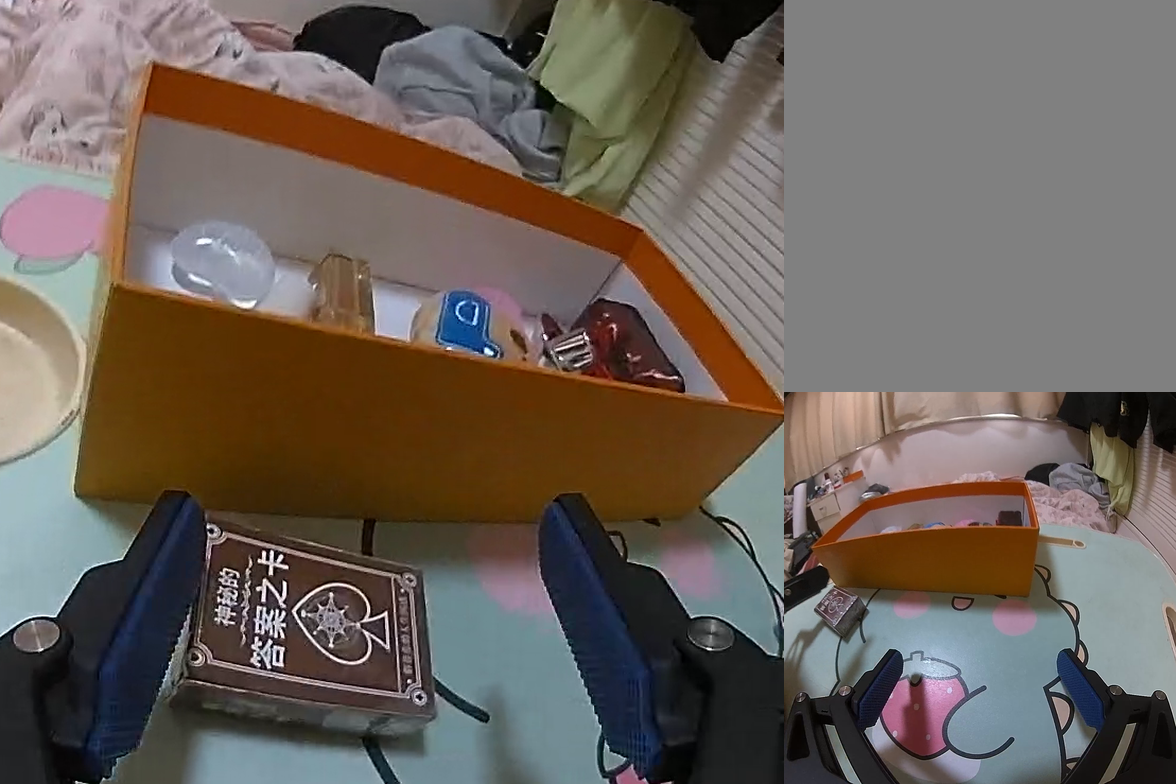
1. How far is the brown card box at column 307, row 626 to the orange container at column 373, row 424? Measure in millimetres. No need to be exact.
~49 mm
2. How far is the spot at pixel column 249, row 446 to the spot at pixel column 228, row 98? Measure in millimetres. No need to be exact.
~130 mm
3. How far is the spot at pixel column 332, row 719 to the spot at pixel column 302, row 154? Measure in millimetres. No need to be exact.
~191 mm
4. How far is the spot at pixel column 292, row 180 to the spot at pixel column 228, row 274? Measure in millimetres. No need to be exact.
~44 mm
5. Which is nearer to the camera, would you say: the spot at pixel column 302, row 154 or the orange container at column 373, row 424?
The orange container at column 373, row 424
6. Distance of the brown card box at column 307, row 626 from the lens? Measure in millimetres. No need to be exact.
~130 mm
